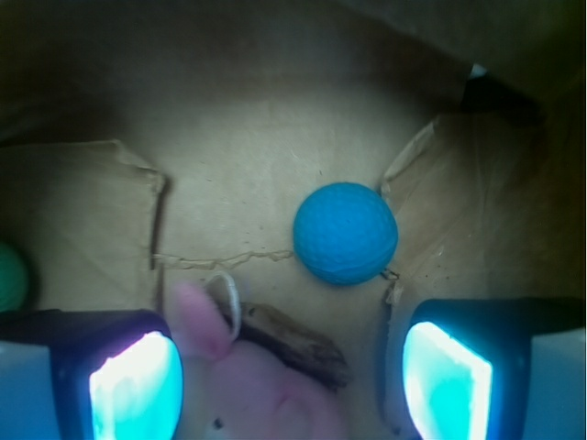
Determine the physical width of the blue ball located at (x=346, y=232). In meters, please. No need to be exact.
0.04 meters
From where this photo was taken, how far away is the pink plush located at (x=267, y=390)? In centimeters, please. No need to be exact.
10 centimeters
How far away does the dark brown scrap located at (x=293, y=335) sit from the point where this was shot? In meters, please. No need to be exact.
0.12 meters
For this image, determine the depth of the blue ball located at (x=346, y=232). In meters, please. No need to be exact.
0.11 meters
